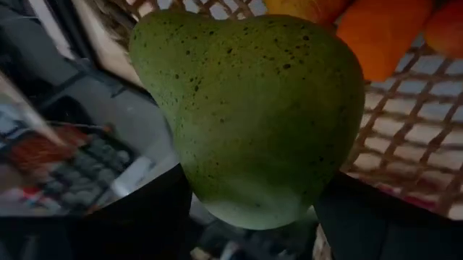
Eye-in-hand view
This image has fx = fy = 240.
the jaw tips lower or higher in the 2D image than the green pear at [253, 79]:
Lower.
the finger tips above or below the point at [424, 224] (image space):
Above.
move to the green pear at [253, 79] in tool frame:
Left by 0.004 meters; up by 0.046 meters; back by 0.026 meters.
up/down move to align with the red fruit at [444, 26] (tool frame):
Up by 0.070 meters.
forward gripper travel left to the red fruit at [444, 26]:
0.082 meters.
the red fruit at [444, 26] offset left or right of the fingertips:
Right by 0.137 meters.
